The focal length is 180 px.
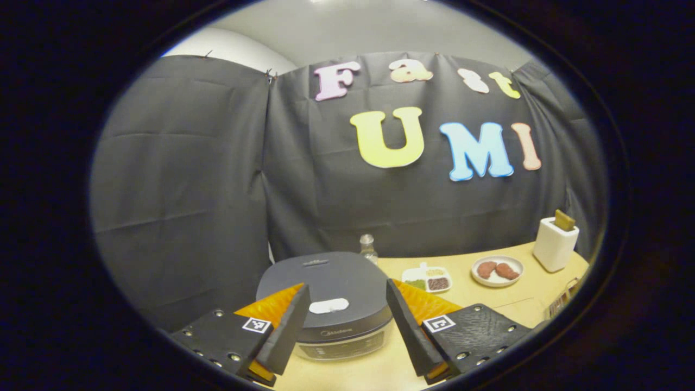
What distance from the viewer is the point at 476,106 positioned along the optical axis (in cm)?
60.9

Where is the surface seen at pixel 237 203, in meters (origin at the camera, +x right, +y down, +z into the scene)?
(-0.560, 0.035, 0.761)

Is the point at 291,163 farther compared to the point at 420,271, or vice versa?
the point at 291,163

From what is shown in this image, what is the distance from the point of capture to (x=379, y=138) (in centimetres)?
75.2

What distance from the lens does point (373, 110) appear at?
2.544 ft

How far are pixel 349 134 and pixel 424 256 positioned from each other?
0.771m

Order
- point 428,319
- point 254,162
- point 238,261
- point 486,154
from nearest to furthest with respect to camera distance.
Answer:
point 428,319 → point 486,154 → point 238,261 → point 254,162

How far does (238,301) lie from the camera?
605 millimetres

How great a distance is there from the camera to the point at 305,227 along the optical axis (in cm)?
90.6

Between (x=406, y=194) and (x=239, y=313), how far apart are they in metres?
0.763

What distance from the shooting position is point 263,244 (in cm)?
85.0

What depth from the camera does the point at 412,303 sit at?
0.094 metres

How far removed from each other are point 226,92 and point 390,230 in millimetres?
1304

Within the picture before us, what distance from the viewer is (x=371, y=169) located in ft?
2.552

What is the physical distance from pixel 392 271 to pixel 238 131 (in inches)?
43.59

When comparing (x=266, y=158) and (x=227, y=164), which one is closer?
(x=227, y=164)

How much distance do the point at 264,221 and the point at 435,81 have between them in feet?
4.354

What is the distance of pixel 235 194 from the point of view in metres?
0.756

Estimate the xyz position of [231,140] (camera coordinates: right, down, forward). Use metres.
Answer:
(-0.632, -0.358, 0.748)

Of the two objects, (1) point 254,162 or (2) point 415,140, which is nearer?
(2) point 415,140

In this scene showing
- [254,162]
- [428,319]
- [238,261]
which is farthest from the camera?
[254,162]

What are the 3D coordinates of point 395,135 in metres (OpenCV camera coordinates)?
(0.229, -0.334, 0.748)

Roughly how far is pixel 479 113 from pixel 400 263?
0.940 metres
